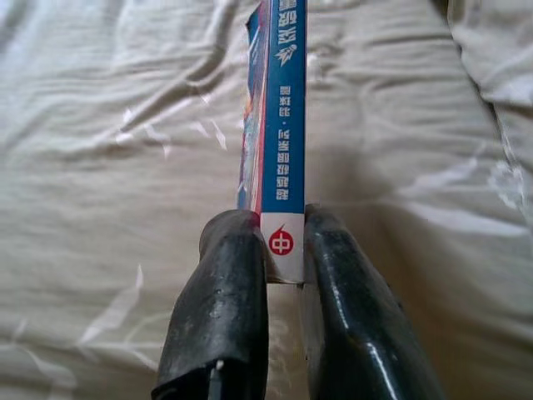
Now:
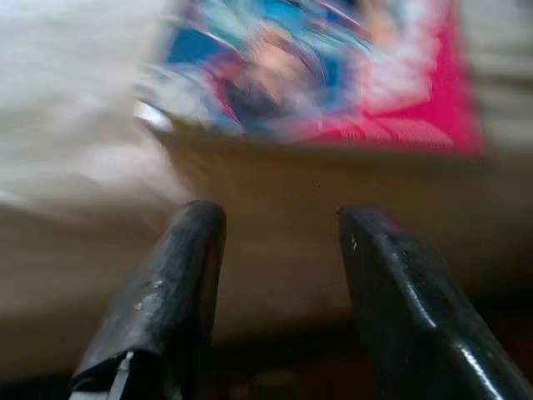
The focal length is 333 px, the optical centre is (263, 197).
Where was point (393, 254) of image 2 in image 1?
on the gripper
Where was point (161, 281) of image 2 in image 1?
on the gripper
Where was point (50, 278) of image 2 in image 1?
out of view
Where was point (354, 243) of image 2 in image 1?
on the gripper
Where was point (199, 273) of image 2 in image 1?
on the gripper
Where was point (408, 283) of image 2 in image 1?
on the gripper
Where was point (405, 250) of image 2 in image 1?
on the gripper
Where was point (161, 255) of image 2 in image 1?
on the gripper
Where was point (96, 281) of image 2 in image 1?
out of view
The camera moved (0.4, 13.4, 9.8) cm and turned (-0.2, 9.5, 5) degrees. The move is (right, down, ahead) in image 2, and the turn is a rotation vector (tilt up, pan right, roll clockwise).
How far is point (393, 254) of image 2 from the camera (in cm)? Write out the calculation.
Same point in image 1: it moves with the camera, so can't triangulate
Depth ≈ 6.6 cm
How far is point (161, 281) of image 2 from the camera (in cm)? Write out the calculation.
Same point in image 1: it moves with the camera, so can't triangulate
Depth ≈ 5.9 cm
